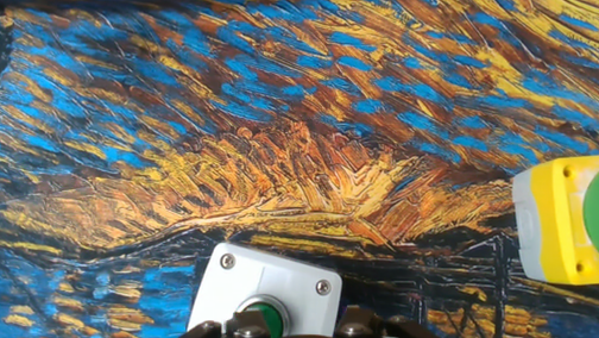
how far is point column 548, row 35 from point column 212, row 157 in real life Roughly 25.0 centimeters in a straight line.
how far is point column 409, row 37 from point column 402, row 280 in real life Roughly 16.8 centimeters in a straight line.
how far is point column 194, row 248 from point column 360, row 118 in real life Roughly 14.3 centimeters in a straight line.
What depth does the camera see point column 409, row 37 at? I'd say 37.7 centimeters.
